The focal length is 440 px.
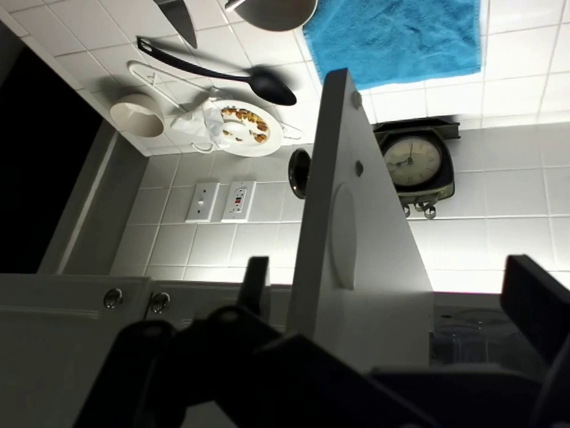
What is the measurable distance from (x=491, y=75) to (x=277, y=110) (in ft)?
1.496

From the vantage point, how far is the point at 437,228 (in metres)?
0.892

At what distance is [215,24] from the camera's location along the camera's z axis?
0.820 m

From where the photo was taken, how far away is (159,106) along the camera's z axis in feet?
3.478

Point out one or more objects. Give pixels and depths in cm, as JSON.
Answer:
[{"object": "wall cabinets", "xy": [41, 333], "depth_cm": 71.8}, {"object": "tiled wall", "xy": [563, 191], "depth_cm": 84.8}]

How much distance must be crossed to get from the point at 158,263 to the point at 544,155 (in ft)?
3.015

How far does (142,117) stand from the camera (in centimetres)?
107.4

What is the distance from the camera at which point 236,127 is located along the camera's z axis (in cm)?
106.6

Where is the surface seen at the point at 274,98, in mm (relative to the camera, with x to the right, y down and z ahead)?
(-23, -245, 933)

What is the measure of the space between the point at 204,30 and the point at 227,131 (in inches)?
11.05

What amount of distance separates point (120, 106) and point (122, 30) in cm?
21.0

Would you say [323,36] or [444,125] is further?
[444,125]

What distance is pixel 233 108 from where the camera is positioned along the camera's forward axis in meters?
1.002

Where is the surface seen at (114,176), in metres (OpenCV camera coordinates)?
(-0.503, -0.111, 1.312)

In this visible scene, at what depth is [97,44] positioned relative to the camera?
920 millimetres

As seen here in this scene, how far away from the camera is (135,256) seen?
1143mm

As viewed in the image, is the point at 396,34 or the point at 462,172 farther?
the point at 462,172

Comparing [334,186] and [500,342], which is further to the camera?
[500,342]
